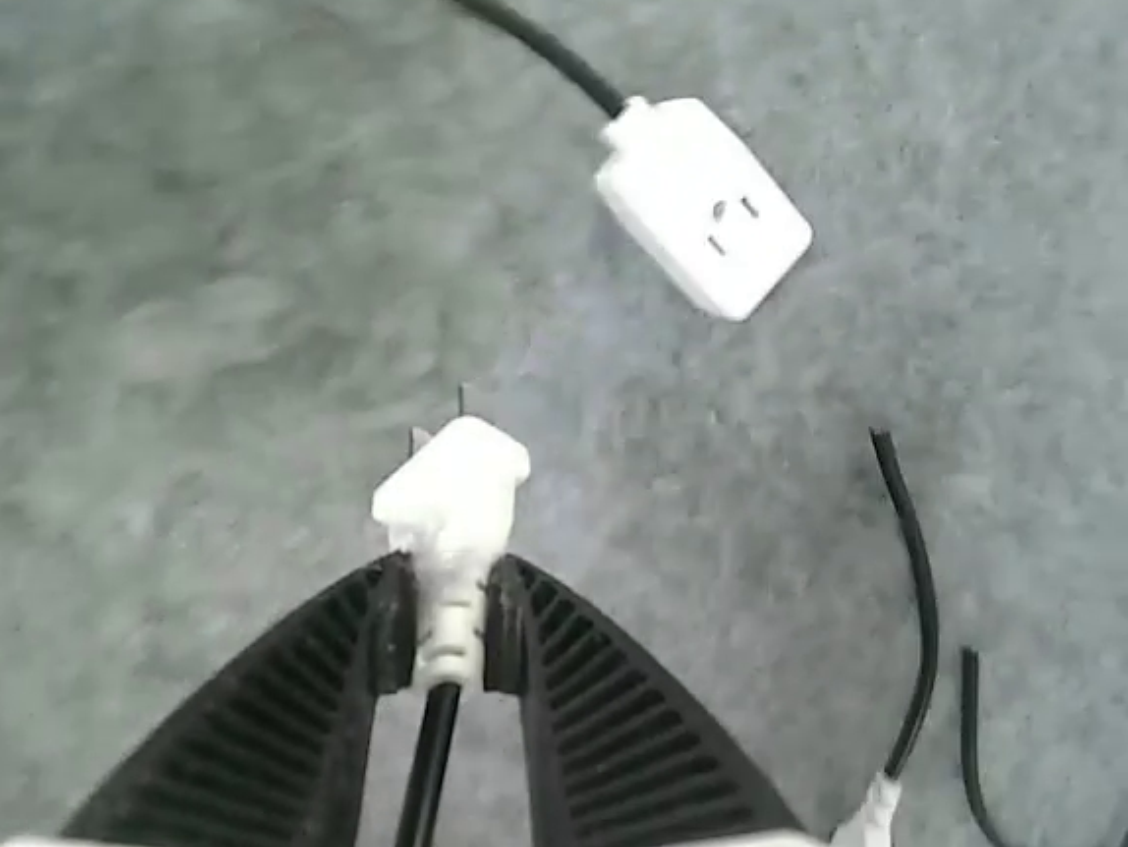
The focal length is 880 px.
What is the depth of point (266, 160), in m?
0.212
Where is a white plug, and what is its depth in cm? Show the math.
Position in the image: (684, 185)
Edges: (619, 115), (775, 285)
Size in the image = √((775 − 619)² + (285 − 115)²) = 231 px
Physical size ≈ 5.8 cm
Depth = focal length × physical size ÷ size in the image = 880 × 5.8 ÷ 231 = 22.1 cm
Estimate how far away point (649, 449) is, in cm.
25.0
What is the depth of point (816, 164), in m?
0.235
